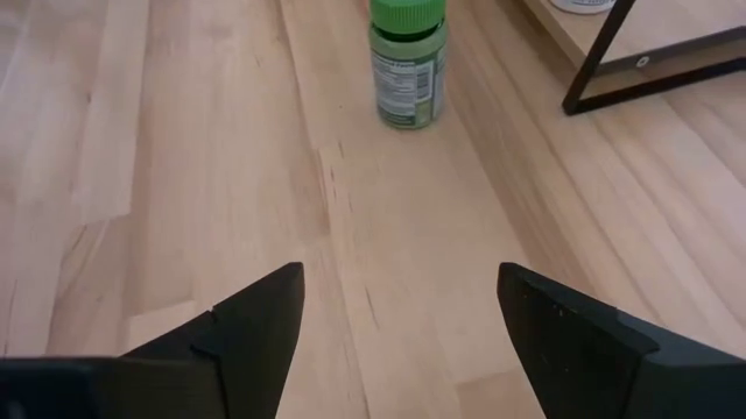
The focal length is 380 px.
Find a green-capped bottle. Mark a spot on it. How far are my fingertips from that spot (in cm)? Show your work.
Where the fingertips would meet: at (407, 277), depth ≈ 10.9 cm
Green-capped bottle: at (407, 64), depth ≈ 23.2 cm
Forward = object depth - fingertip depth = 23.2 - 10.9 = 12.3 cm
Right of the fingertips ≈ 1.2 cm
Down from the fingertips ≈ -11.0 cm
Straight-line distance = sqrt(forward^2 + right^2 + down^2) = sqrt(12.3^2 + 1.2^2 + (-11.0)^2) = 16.5 cm
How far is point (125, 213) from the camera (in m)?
0.271
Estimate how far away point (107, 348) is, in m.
0.224
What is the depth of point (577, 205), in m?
0.239
